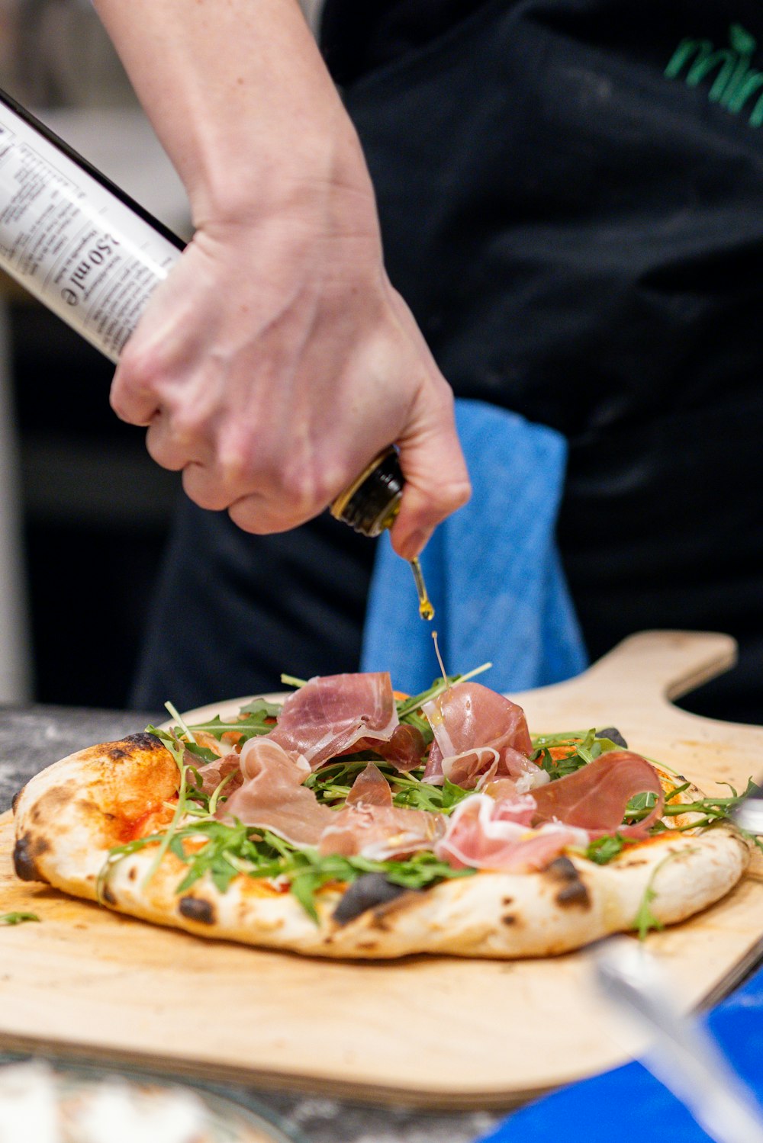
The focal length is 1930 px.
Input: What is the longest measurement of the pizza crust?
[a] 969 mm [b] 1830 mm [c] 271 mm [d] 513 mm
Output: c
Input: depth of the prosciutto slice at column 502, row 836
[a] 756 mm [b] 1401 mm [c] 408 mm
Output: a
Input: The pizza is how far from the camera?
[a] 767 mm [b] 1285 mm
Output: a
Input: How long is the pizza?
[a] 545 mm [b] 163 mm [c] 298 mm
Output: c
